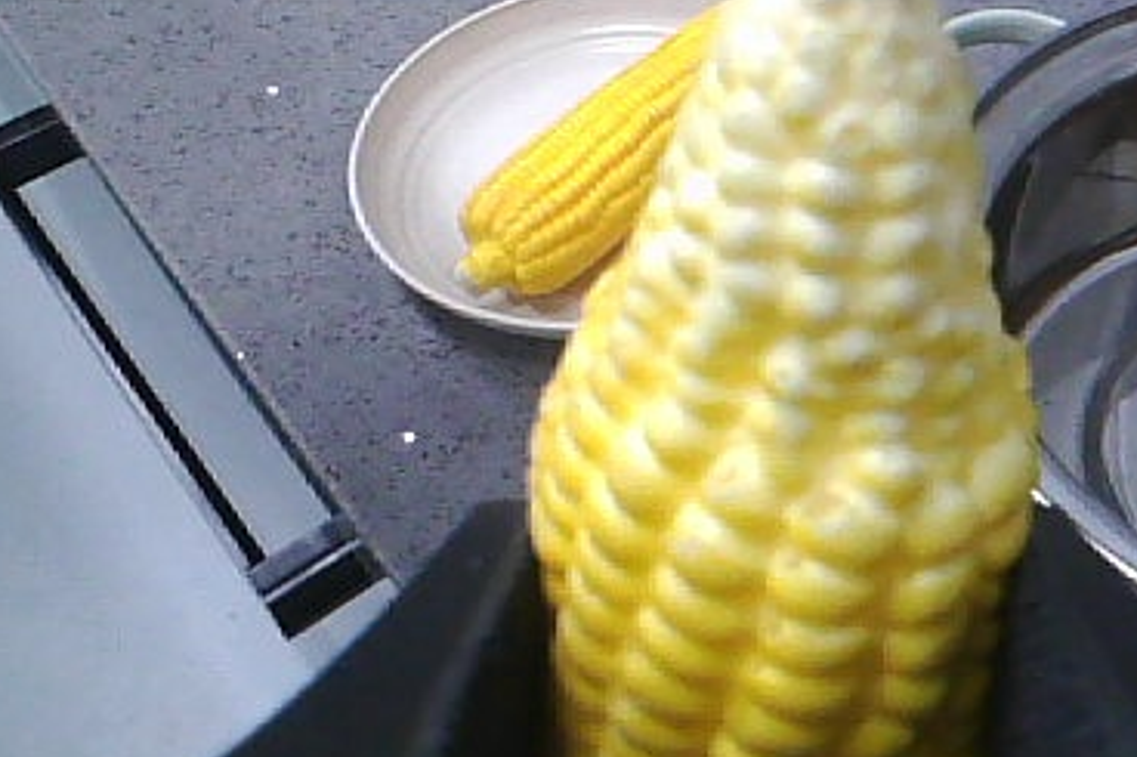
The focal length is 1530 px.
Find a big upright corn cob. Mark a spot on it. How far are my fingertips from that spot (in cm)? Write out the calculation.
Where the fingertips would meet: pixel (770, 614), depth ≈ 12.0 cm
Big upright corn cob: pixel (780, 468), depth ≈ 9.7 cm
Ahead = object depth - fingertip depth = 9.7 - 12.0 = -2.3 cm
Right of the fingertips ≈ 0.1 cm
Down from the fingertips ≈ -1.5 cm
Distance = √(ahead² + right² + down²) = √((-2.3)² + 0.1² + (-1.5)²) = 2.7 cm
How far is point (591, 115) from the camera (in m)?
0.566
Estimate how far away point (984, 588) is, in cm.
10.2
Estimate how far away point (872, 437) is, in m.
0.097
